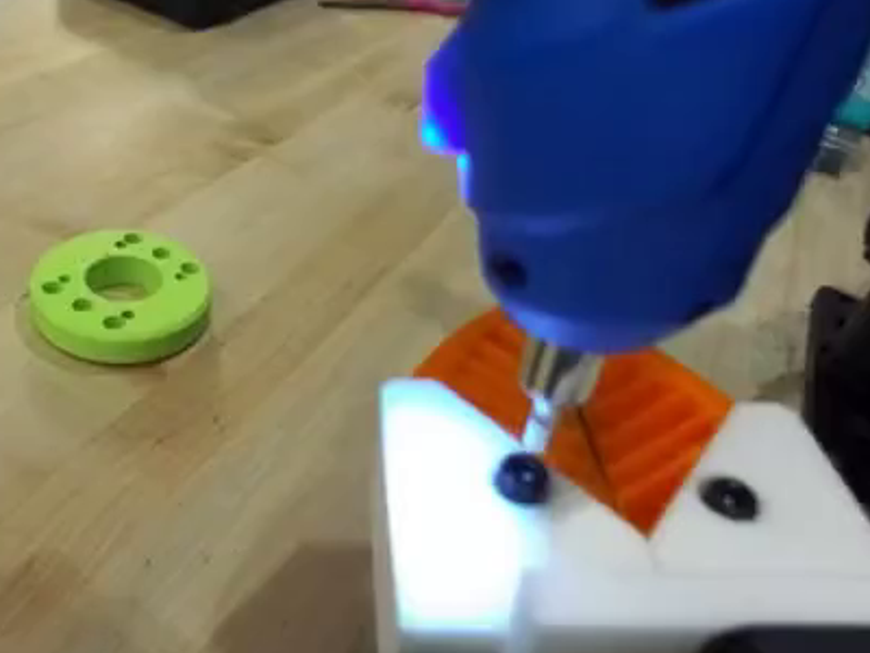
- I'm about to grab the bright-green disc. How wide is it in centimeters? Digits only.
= 8.5
